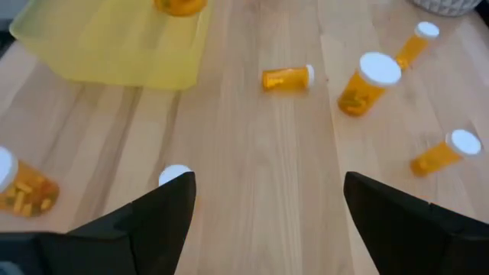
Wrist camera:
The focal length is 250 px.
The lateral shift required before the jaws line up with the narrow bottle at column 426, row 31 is 0.21 m right.
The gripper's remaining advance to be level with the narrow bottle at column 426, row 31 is 0.24 m.
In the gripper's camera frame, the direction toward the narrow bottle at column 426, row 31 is up.
